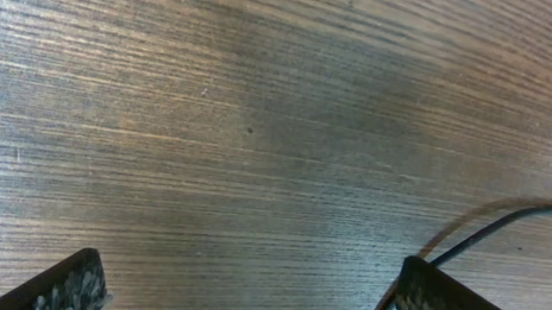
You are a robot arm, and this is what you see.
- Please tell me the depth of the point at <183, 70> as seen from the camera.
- 4.7 in
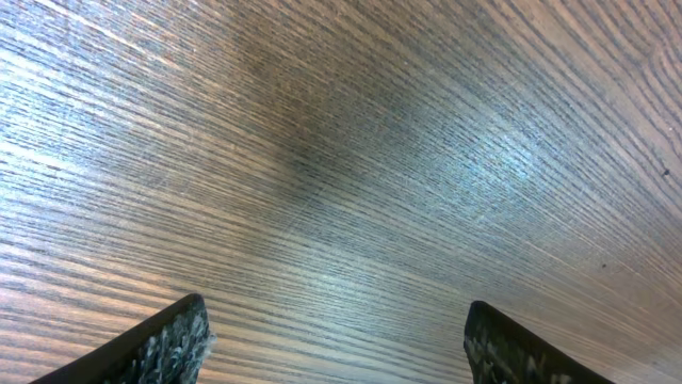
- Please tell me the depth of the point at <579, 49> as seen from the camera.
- 4.1 in
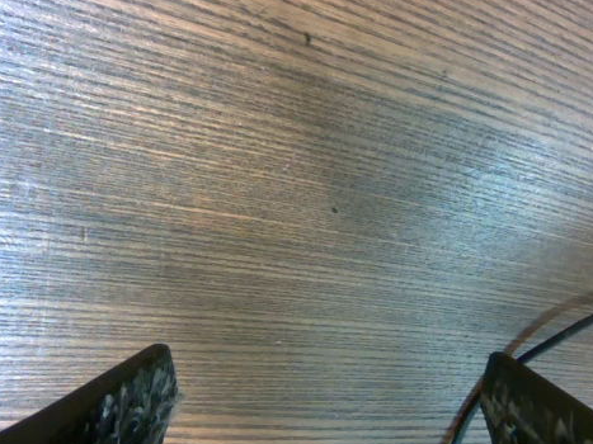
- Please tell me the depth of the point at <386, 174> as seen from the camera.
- 5.3 in
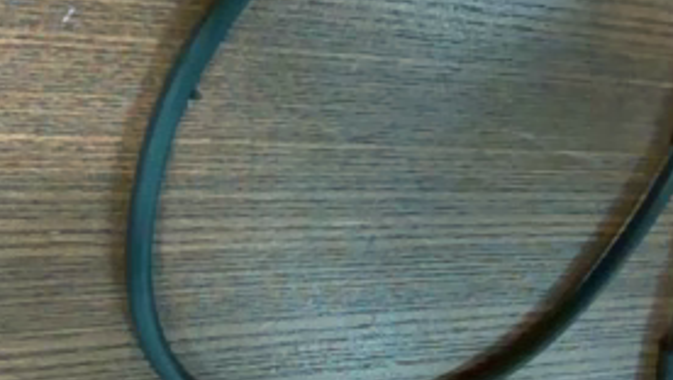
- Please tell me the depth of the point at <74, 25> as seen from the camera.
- 4.1 in
